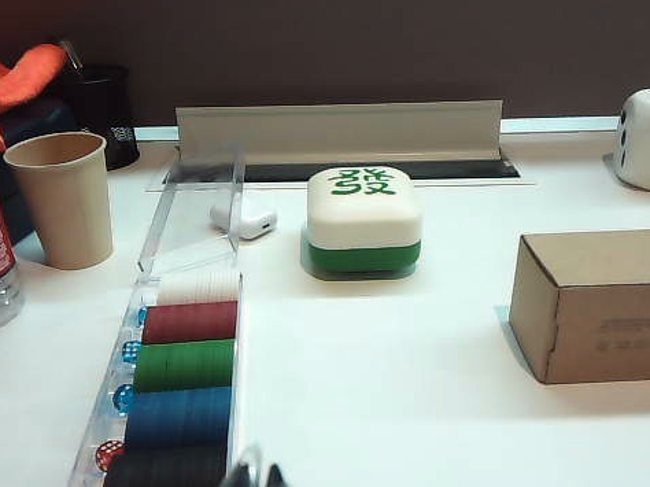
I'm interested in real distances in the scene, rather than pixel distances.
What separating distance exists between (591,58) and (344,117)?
28.4 cm

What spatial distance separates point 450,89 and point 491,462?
1.652 ft

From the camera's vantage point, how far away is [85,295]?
46.9 centimetres

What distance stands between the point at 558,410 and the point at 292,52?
0.502m

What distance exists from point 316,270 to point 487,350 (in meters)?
0.150

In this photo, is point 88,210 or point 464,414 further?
point 88,210

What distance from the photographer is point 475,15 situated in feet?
2.247

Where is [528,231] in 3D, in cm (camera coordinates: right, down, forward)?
(17.6, -1.1, 54.1)

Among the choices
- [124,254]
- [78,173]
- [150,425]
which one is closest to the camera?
[150,425]

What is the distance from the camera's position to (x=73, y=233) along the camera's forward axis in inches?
19.26

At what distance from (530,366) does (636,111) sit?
334mm

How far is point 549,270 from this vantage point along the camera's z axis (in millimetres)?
357

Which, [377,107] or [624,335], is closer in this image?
[624,335]

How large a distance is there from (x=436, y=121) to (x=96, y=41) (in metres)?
0.397

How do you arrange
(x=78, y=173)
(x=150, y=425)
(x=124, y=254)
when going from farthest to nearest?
1. (x=124, y=254)
2. (x=78, y=173)
3. (x=150, y=425)

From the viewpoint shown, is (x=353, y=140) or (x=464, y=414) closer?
(x=464, y=414)

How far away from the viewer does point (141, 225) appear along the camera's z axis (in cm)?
57.1

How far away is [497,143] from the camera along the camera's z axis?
0.715m

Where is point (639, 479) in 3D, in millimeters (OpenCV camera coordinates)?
(155, 116, 311)

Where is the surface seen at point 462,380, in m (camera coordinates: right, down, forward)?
(0.083, 0.082, 0.376)

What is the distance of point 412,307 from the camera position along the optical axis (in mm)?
443

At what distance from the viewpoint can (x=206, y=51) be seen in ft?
2.332

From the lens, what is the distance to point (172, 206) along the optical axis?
0.572 metres
